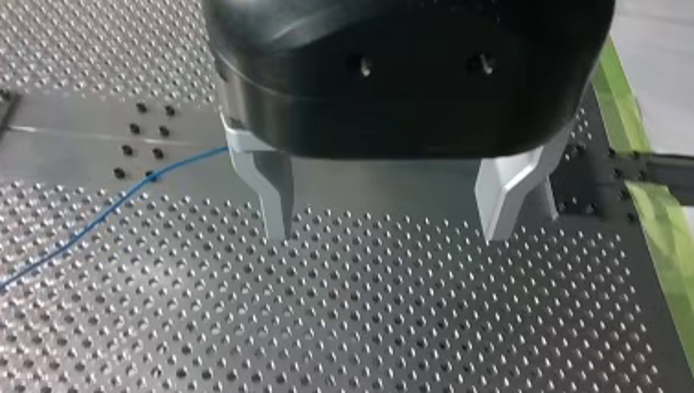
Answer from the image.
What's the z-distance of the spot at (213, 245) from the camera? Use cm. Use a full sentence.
The distance between the lens and the spot at (213, 245) is 51.9 cm.
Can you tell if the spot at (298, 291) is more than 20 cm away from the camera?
yes
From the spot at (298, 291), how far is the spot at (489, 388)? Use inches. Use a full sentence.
The spot at (298, 291) and the spot at (489, 388) are 7.2 in apart.
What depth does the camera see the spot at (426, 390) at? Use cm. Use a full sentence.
From the viewpoint of this photo, the spot at (426, 390) is 46.5 cm away.
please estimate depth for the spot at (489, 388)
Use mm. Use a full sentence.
The camera sees the spot at (489, 388) at a depth of 470 mm.
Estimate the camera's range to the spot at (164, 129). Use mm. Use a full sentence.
Along the camera's viewing axis, the spot at (164, 129) is 591 mm out.
